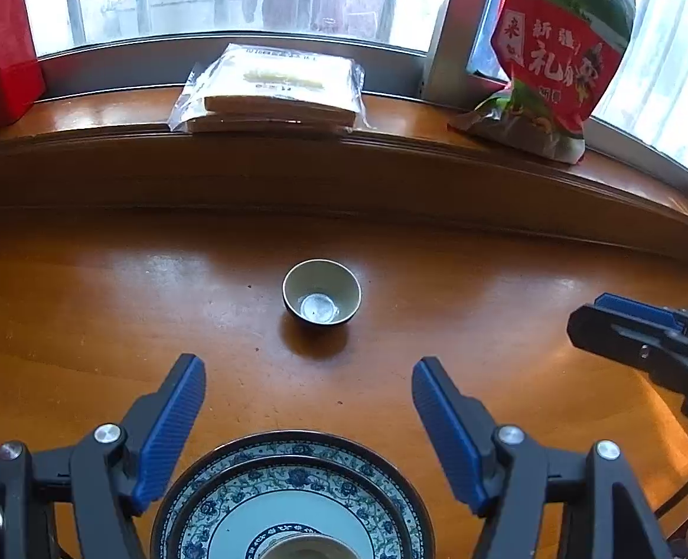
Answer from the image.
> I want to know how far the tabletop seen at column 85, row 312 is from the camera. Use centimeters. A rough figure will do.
26
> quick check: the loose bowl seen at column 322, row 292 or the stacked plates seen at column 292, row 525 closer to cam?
stacked plates
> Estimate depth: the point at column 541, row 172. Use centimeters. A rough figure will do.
35
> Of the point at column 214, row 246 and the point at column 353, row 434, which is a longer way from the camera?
point at column 214, row 246
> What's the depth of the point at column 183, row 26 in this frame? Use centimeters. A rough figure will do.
38
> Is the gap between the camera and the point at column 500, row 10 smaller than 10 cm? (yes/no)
No
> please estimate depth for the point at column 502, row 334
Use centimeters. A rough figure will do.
32
